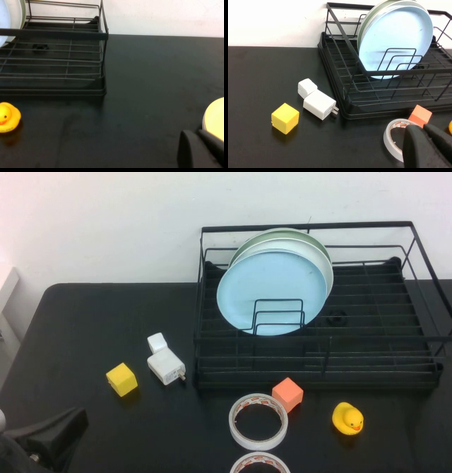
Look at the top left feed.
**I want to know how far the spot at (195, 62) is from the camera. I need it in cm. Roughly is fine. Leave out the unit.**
57

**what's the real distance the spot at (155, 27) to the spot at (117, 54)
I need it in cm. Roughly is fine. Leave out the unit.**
22

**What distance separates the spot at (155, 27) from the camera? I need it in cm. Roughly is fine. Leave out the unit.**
71

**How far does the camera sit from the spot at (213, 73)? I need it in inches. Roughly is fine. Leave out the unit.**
21

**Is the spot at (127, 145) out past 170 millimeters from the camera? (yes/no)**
yes

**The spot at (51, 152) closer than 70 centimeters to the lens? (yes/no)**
yes

